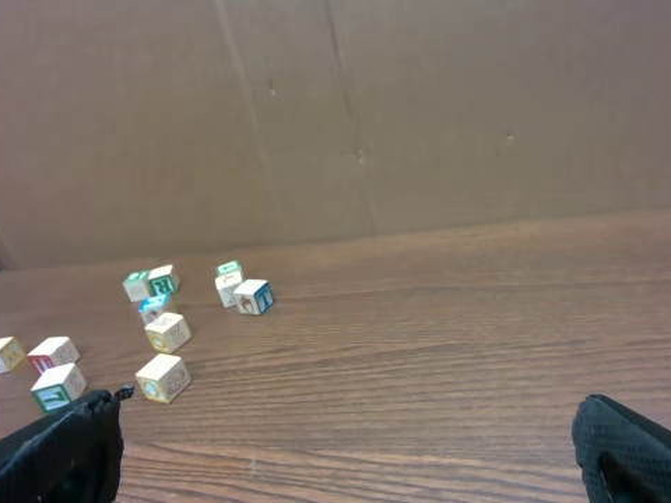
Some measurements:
Q: Set the gripper width for the owl cube located at (x=164, y=377): how wide is it? Tell me briefly.
A: Somewhere near 43 millimeters.
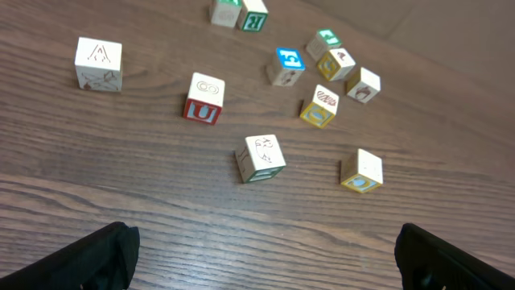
Q: Set the gripper width for the white-faced cube located at (x=364, y=84): how wide is it? Tell me briefly.
A: Somewhere near 41 millimeters.
